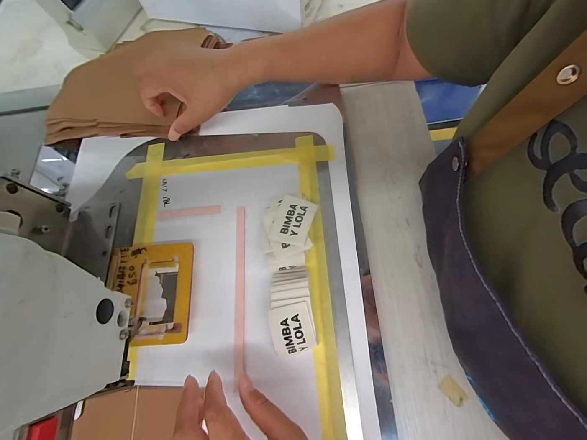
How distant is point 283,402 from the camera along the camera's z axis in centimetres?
26.2

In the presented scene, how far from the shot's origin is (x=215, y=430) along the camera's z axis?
0.185 meters

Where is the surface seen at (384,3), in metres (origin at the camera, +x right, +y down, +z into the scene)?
(0.110, -0.263, 0.327)

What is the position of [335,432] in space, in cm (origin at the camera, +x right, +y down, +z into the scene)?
(3.9, 19.6, 24.9)

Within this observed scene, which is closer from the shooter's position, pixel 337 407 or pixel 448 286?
pixel 448 286

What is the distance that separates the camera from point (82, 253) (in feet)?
0.999

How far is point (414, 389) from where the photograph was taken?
27.3 cm

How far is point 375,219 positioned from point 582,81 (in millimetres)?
208

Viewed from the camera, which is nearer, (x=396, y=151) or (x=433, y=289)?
(x=433, y=289)

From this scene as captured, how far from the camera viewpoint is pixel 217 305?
0.300 metres

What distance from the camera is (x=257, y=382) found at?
0.269 m

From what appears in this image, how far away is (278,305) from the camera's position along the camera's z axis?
0.272m

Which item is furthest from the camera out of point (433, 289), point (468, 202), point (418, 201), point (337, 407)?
point (418, 201)

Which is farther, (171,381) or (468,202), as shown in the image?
(171,381)

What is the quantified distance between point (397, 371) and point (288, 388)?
0.377ft

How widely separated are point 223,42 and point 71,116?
269mm

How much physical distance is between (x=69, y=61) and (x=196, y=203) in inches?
17.96

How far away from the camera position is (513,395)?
180mm

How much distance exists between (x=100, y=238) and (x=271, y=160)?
0.222 metres

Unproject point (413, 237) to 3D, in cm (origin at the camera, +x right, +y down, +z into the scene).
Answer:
(14.4, 2.1, 32.4)

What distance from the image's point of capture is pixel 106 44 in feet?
1.652

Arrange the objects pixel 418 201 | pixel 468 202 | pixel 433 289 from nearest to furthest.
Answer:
pixel 468 202 → pixel 433 289 → pixel 418 201

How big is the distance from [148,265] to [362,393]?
0.277 meters
